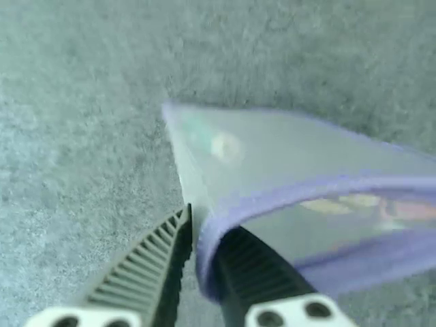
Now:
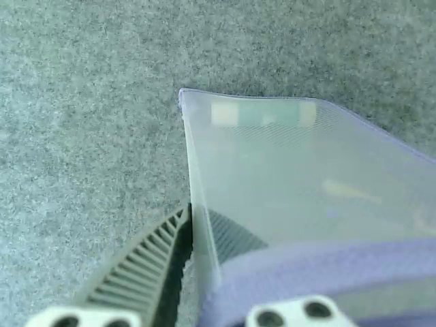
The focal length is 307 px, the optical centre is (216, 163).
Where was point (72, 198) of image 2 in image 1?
[68, 228]
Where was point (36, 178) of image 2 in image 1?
[35, 212]
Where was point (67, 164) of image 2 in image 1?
[63, 197]
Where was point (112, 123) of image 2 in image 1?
[103, 158]
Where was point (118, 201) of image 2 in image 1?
[111, 229]
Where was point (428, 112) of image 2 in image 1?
[384, 127]
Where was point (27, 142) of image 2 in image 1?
[27, 179]
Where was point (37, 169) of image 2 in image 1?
[35, 203]
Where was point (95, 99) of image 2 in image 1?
[88, 137]
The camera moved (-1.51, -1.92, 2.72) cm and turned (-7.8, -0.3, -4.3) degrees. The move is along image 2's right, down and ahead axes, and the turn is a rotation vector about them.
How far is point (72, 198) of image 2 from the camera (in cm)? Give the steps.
Same point in image 1: (68, 228)
Lens distortion: small
Without the rotation = (68, 228) rotated by (7.8, 0.3, 4.3) degrees = (70, 174)
Parallax in y = 174 - 198 = -24 px
Pixels from centre = 174 - 163 = 11 px
Depth = (focal length * move down - pixels from centre * move ahead) / parallax = (307 * (-1.92) - 11 * 2.72) / (-24) = (-589.44 - 29.92) / (-24) = -619.36 / (-24) = 25.8 cm
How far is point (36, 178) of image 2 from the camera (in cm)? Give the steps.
Same point in image 1: (35, 212)
Lens distortion: small
Without the rotation = (35, 212) rotated by (7.8, 0.3, 4.3) degrees = (37, 156)
Parallax in y = 156 - 178 = -22 px
Pixels from centre = 156 - 163 = -7 px
Depth = (focal length * move down - pixels from centre * move ahead) / parallax = (307 * (-1.92) - (-7) * 2.72) / (-22) = (-589.44 - (-19.04)) / (-22) = -570.4 / (-22) = 25.9 cm
